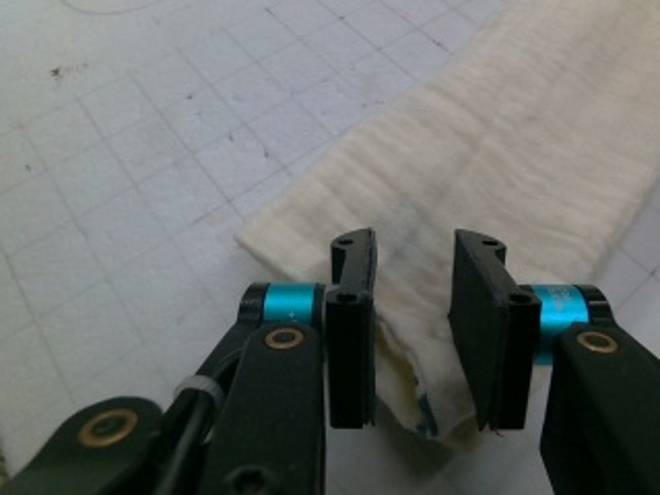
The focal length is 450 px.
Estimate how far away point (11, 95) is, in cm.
15.6
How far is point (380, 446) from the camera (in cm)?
10.4
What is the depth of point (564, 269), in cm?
10.8
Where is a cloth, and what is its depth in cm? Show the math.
Location: (535, 135)
Edges: (413, 89), (616, 237)
Apparent size = sqrt((616 - 413)**2 + (237 - 89)**2) = 251 px
Actual size ~ 7.7 cm
Distance = focal length * actual size / apparent size = 450 * 7.7 / 251 = 13.8 cm
